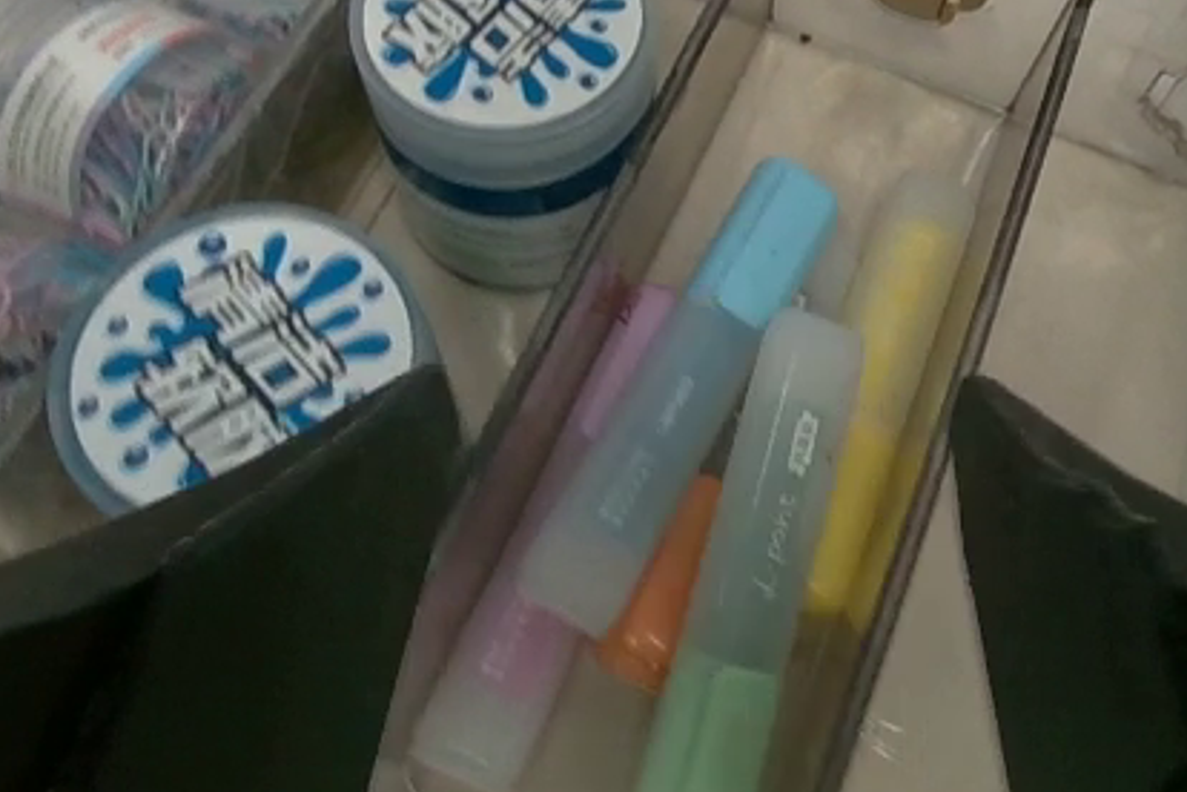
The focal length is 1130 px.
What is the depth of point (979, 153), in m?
0.319
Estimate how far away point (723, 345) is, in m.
0.249
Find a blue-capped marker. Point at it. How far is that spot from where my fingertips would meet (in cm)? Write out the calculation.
Where the fingertips would meet: pixel (698, 403), depth ~ 14.9 cm
Blue-capped marker: pixel (589, 555), depth ~ 23.0 cm
Forward = object depth - fingertip depth = 23.0 - 14.9 = 8.1 cm
Right of the fingertips ~ -2.6 cm
Down from the fingertips ~ 4.0 cm
Distance = sqrt(forward**2 + right**2 + down**2) = sqrt(8.1**2 + (-2.6)**2 + 4.0**2) = 9.4 cm
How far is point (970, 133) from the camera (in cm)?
32.1
